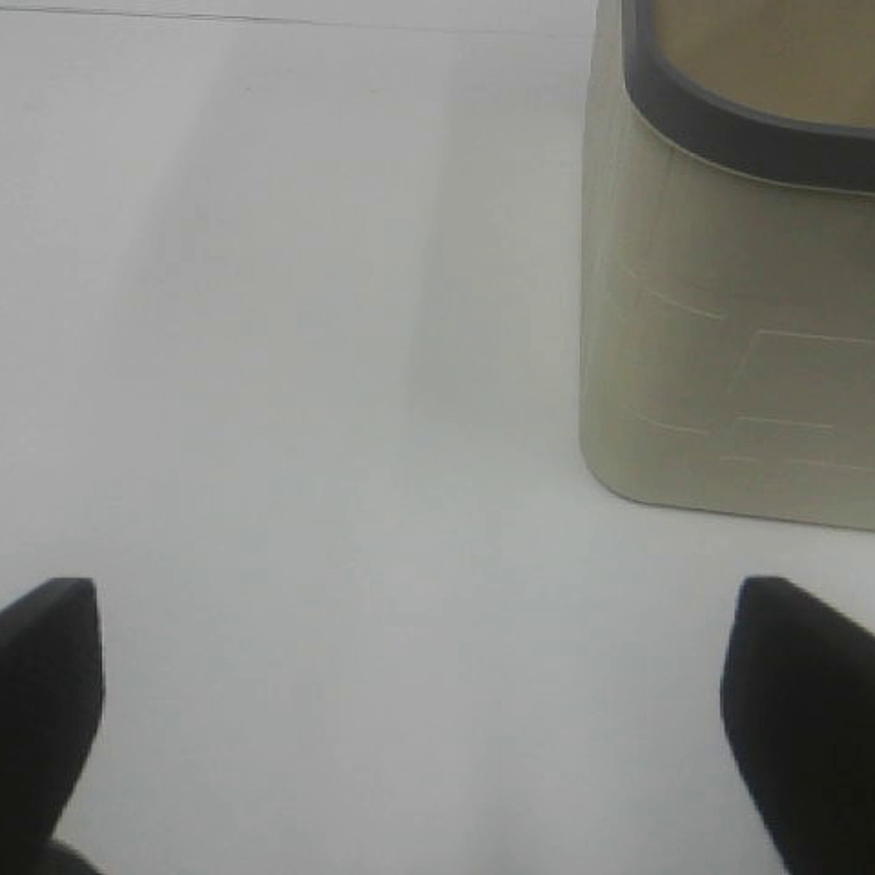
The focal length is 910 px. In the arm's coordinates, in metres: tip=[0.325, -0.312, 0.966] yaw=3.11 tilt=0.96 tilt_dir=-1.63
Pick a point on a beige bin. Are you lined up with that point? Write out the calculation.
Beige bin: at (788, 356)
Going straight down, the gripper lands: below the image
Error right in the image ≈ 0.138 m
Error up in the image ≈ 0.148 m
Image right, in the arm's axes = (cos(yaw), sin(yaw)) = (cos(3.11), sin(3.11)) = (-1.000, 0.032)
Image up, in the arm's axes = (-sin(yaw), cos(yaw)) = (-0.032, -1.000)
Move = error right · image right + error up · image up = 0.138 · (-1.000, 0.032) + 0.148 · (-0.032, -1.000) = (-0.143, -0.144) m
New position = tip + move = (0.325, -0.312) + (-0.143, -0.144) = (0.182, -0.456) m
Length of the move = √((-0.143)² + (-0.144)²) = 0.203 m
Lined up (within 0.02 m)? 0.203 ≥ 0.02, so no
